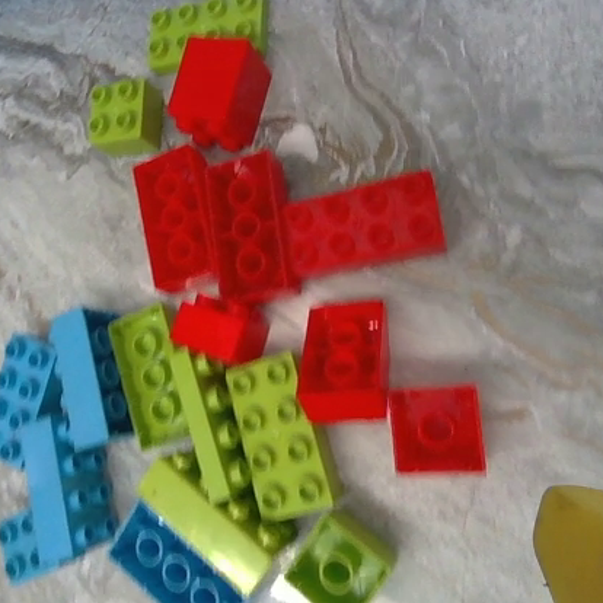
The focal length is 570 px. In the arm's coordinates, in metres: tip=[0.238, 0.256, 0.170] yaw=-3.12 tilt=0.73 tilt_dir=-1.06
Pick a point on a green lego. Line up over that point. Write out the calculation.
Green lego: pixel (344, 564)
Where the gripper would land: (393, 458)
Offset right in the picture ≈ -0.022 m
Offset up in the picture ≈ -0.041 m
Picture right, in the arm's axes = (cos(yaw), sin(yaw)) = (cos(-3.12), sin(-3.12)) = (-1.000, -0.022)
Picture up, in the arm's axes = (-sin(yaw), cos(yaw)) = (0.022, -1.000)
Move = offset right · picture right + offset up · picture up = -0.022 · (-1.000, -0.022) + (-0.041) · (0.022, -1.000) = (0.021, 0.041) m
Goal = tip + move = (0.238, 0.256) + (0.021, 0.041) = (0.259, 0.297) m
Length of the move = √(0.021² + 0.041²) = 0.046 m
Lined up before the move (within 0.02 m)? 0.046 ≥ 0.02, so no
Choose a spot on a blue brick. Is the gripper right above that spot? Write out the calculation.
Blue brick: pixel (85, 367)
Where the gripper would land: (393, 458)
Offset right in the picture ≈ -0.134 m
Offset up in the picture ≈ 0.039 m
Picture right, in the arm's axes = (cos(yaw), sin(yaw)) = (cos(-3.12), sin(-3.12)) = (-1.000, -0.022)
Picture up, in the arm's axes = (-sin(yaw), cos(yaw)) = (0.022, -1.000)
Move = offset right · picture right + offset up · picture up = -0.134 · (-1.000, -0.022) + 0.039 · (0.022, -1.000) = (0.135, -0.036) m
Goal = tip + move = (0.238, 0.256) + (0.135, -0.036) = (0.373, 0.220) m
Length of the move = √(0.135² + (-0.036)²) = 0.140 m
Lined up (within 0.02 m)? 0.140 ≥ 0.02, so no
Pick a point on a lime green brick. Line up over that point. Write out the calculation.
Lime green brick: pixel (235, 15)
Where the gripper would land: (393, 458)
Offset right in the picture ≈ -0.063 m
Offset up in the picture ≈ 0.211 m
Picture right, in the arm's axes = (cos(yaw), sin(yaw)) = (cos(-3.12), sin(-3.12)) = (-1.000, -0.022)
Picture up, in the arm's axes = (-sin(yaw), cos(yaw)) = (0.022, -1.000)
Move = offset right · picture right + offset up · picture up = -0.063 · (-1.000, -0.022) + 0.211 · (0.022, -1.000) = (0.068, -0.210) m
Goal = tip + move = (0.238, 0.256) + (0.068, -0.210) = (0.306, 0.046) m
Length of the move = √(0.068² + (-0.210)²) = 0.221 m
Lined up before the move (within 0.02 m)? 0.221 ≥ 0.02, so no
